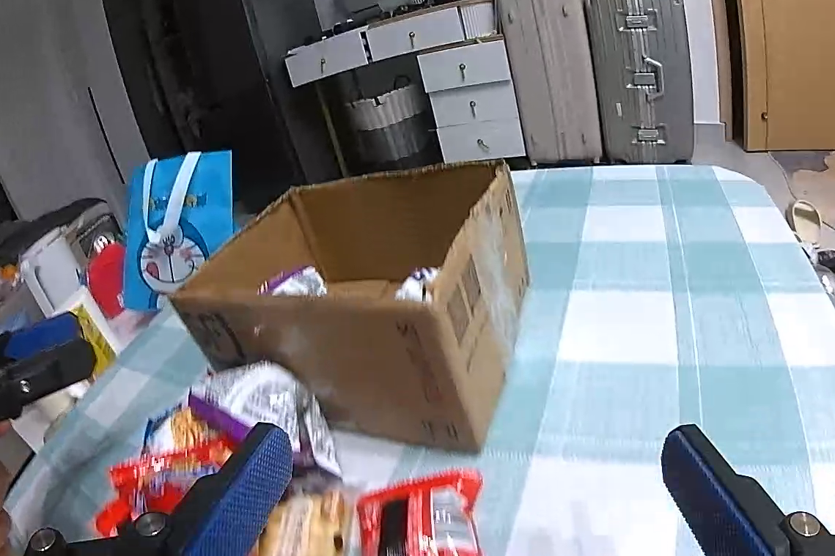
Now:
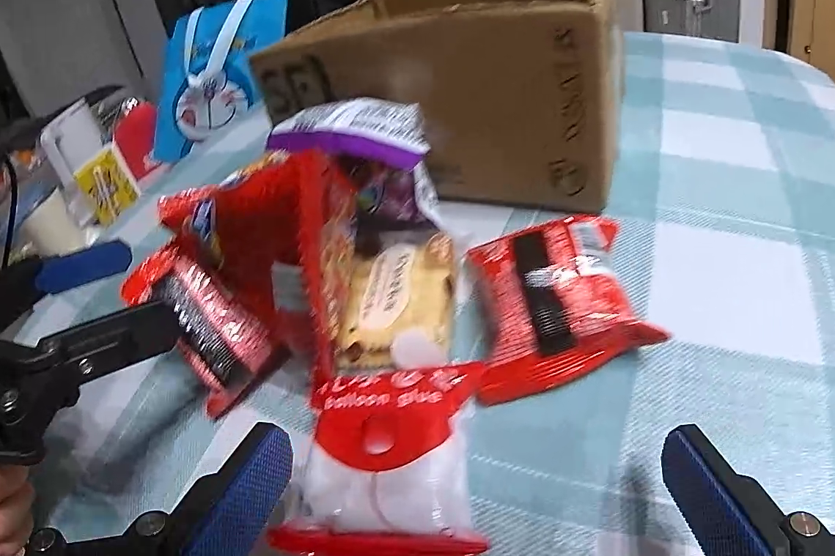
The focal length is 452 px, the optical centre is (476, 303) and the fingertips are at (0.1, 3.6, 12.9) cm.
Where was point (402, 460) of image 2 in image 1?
out of view
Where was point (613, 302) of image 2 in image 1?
out of view
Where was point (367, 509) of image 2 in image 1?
out of view
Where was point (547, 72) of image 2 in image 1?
[403, 353]
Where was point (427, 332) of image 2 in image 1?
out of view
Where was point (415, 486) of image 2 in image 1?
out of view
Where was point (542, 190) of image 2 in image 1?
[424, 435]
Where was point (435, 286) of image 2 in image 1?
[327, 541]
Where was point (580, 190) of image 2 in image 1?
[455, 435]
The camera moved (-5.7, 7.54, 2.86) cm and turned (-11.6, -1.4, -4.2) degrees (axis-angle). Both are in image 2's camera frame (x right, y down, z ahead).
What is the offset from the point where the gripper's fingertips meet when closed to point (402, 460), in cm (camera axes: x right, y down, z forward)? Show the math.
Match in image 1: out of view, so can't triangulate
Estimated depth ≈ 12.3 cm
Right of the camera ≈ -2.1 cm
Down from the camera ≈ 4.5 cm
Offset = (right, down, depth) - fingertips = (-2.1, 4.5, 12.3) - (0.1, 3.6, 12.9) = (-2.2, 0.9, -0.6) cm
Is that point where the fingertips would close? maybe
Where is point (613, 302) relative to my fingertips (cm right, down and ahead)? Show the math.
Match in image 1: out of view, so can't triangulate
Estimated depth ≈ 14.9 cm
Right of the camera = (x - centre x) * depth / focal length = (613 - 476) * 14.9 / 452 = 4.5 cm
Down from the camera = (y - centre y) * depth / focal length = (302 - 303) * 14.9 / 452 = 0.0 cm
Offset = (right, down, depth) - fingertips = (4.5, 0.0, 14.9) - (0.1, 3.6, 12.9) = (4.4, -3.6, 2.0) cm
Is that point where the fingertips would close? no
